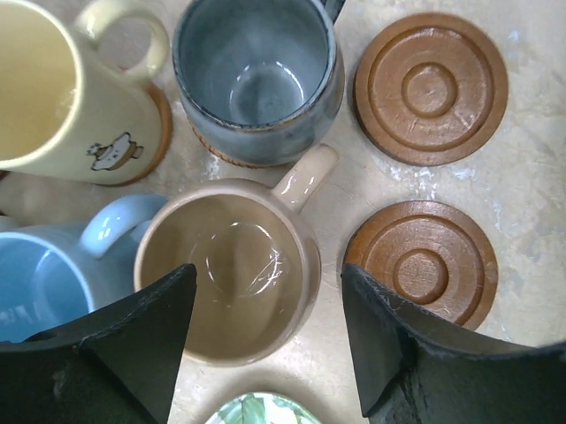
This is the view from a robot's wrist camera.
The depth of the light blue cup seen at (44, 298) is 9.6 in.
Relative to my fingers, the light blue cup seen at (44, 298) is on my left.
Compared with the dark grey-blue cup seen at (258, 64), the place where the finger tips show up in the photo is lower.
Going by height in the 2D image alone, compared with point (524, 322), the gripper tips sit higher.
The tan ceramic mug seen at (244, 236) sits 4.2 in from the gripper's fingertips.
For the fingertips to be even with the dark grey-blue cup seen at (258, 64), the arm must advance 6.3 in.
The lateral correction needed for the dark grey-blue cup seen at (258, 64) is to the left.
